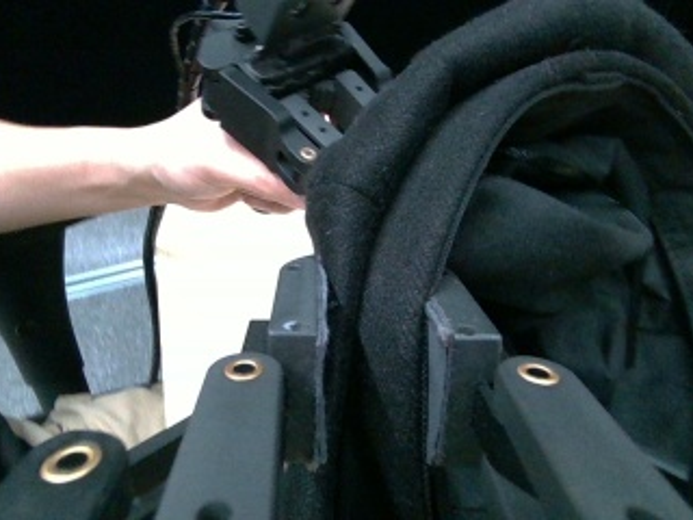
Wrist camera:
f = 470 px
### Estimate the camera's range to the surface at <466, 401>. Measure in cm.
7.5 centimeters

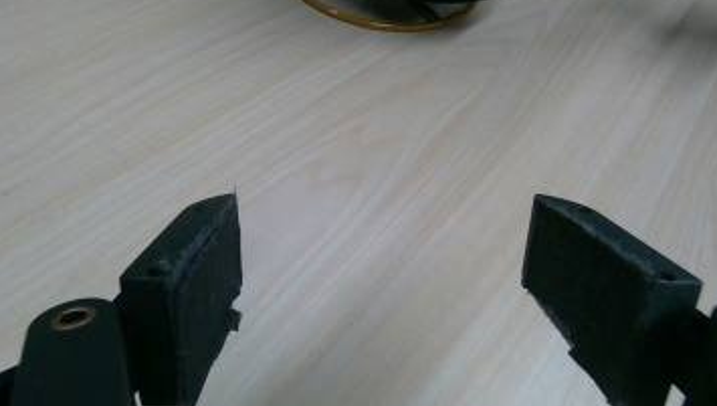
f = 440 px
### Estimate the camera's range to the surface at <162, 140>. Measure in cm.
22.8 centimeters

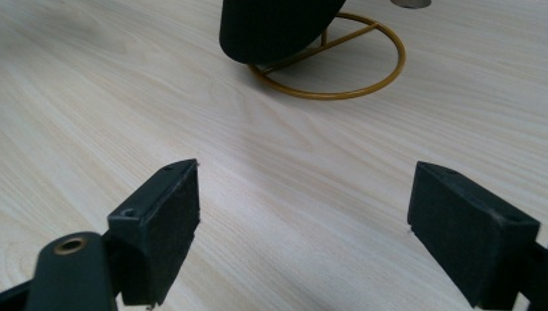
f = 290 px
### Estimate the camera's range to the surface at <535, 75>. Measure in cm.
25.3 centimeters

